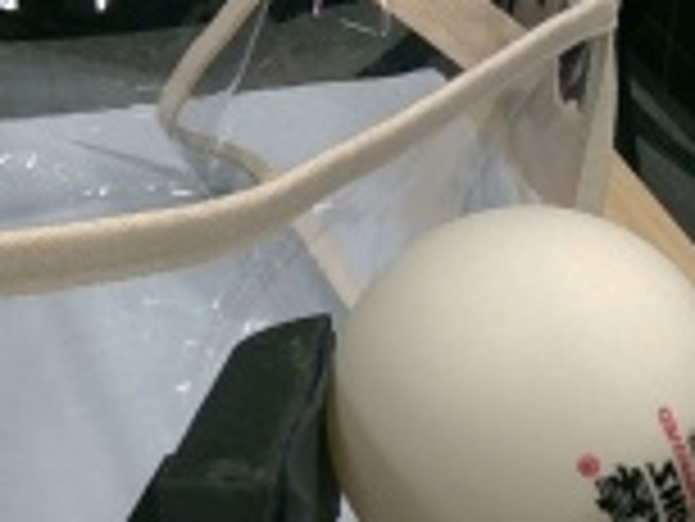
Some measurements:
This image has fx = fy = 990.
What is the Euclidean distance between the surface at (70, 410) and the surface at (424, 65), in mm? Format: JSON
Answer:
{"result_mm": 285}
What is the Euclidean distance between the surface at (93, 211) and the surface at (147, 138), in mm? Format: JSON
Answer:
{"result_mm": 51}
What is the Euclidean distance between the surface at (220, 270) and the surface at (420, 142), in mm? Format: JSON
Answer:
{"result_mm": 255}
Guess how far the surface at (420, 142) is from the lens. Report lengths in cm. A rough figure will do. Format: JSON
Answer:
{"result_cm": 18}
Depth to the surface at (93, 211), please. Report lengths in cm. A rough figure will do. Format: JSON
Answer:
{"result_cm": 43}
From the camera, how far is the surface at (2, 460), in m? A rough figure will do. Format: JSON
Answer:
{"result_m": 0.35}
